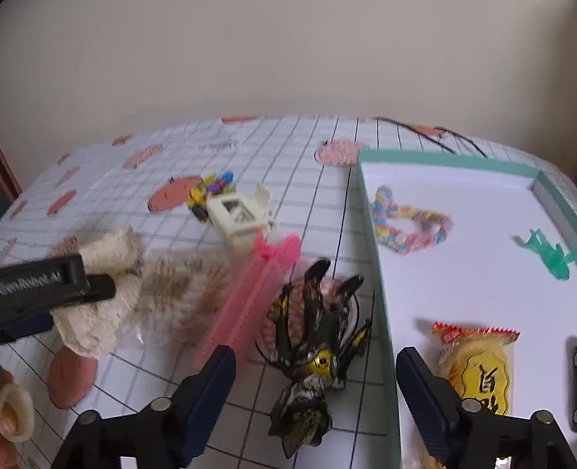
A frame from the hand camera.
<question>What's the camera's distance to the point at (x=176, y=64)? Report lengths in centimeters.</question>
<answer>about 41.4 cm</answer>
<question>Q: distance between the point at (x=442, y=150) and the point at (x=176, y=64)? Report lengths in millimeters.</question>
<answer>about 467 mm</answer>
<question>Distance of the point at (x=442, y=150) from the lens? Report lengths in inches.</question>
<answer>about 12.0 in</answer>
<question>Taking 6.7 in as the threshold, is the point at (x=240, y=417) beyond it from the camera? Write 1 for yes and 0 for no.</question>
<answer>0</answer>
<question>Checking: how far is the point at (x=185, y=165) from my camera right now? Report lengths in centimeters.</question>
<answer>about 33.7 cm</answer>
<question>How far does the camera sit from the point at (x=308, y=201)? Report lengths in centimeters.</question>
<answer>about 25.0 cm</answer>
